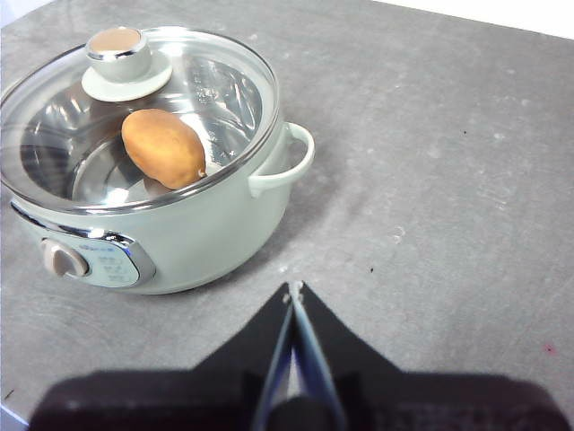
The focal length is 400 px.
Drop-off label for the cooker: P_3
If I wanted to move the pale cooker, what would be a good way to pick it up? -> Hold both side handles, keeping it level.
What's the camera's distance to the spot at (129, 366)? Tell me briefly. -> Close to 13.6 in.
distance from camera to the spot at (241, 330)? Tell me briefly. -> Estimated at 3.7 in.
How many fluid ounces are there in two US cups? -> Two US cups hold 16 US fluid ounces.
Using depth, how far is the spot at (461, 250) from the orange-brown potato seen at (163, 148)? Tell me briefly. -> About 11.8 in.
How far away does the orange-brown potato seen at (163, 148) sit from the point where this was shot? Tell me briefly. -> About 14.2 in from the camera.
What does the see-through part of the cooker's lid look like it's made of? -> It looks like clear glass.
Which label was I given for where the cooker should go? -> P_3
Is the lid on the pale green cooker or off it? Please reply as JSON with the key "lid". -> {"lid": "on"}
